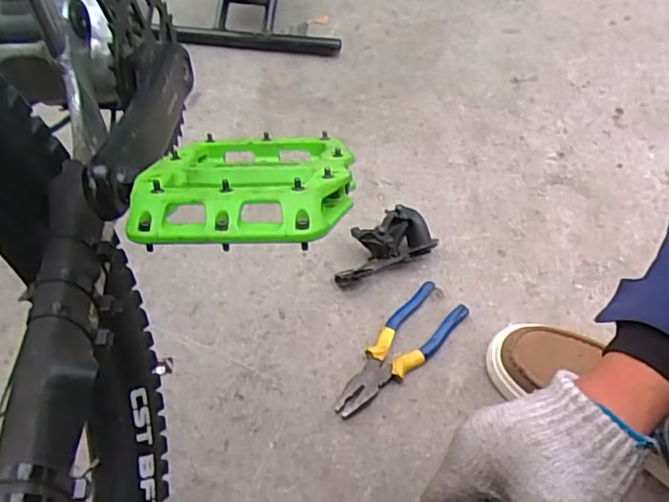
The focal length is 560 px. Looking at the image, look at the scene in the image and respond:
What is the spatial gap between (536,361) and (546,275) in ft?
0.537

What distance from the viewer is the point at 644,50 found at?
943 mm

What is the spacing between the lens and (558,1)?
1019 mm

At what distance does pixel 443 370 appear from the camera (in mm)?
641

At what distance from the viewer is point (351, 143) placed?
84.5 cm

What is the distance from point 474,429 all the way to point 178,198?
217 mm

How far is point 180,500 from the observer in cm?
56.2

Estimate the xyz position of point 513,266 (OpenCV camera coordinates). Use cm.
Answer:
(22.7, 2.0, 71.6)

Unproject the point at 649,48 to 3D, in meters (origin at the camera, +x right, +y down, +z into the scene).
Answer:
(0.531, -0.341, 0.948)

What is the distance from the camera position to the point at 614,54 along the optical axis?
3.088 ft

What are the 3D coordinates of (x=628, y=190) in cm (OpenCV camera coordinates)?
(40.8, -8.3, 78.1)

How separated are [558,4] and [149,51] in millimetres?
873

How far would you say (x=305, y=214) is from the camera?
23.2cm

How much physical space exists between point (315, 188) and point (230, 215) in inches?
1.47

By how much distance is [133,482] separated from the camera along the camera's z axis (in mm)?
462

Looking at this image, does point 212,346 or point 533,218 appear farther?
point 533,218

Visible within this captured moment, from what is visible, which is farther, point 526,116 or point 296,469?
point 526,116

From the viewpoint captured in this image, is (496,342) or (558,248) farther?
(558,248)

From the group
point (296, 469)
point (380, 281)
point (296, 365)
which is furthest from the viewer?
point (380, 281)

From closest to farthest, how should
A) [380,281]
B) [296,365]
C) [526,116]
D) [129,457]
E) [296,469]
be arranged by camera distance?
[129,457], [296,469], [296,365], [380,281], [526,116]

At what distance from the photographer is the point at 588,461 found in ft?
0.976

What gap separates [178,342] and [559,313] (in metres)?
0.454

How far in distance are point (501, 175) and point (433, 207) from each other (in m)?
0.117
